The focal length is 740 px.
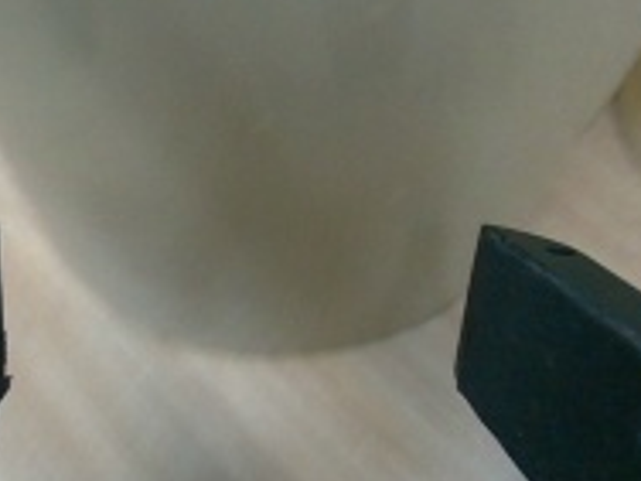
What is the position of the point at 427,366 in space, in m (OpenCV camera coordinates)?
(0.022, 0.028, 0.171)

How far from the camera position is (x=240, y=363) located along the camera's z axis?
0.169m

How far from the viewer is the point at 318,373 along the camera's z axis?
0.169 meters

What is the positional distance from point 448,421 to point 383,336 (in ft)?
0.073

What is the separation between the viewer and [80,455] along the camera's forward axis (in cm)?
15.5

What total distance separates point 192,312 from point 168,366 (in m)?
0.017

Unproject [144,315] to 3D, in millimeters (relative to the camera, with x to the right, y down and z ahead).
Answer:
(-40, 17, 168)

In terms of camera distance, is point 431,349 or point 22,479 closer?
point 22,479

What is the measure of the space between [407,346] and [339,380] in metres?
0.017

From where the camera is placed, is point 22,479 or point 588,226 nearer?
point 22,479

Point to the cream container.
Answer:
[240,73]

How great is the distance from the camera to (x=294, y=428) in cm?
16.2

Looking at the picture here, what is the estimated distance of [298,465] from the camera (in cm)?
15.7

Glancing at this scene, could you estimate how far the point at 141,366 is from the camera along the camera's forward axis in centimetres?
16.7

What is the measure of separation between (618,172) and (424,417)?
0.274 ft

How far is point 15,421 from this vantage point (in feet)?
0.518

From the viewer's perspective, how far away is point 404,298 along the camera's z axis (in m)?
0.164
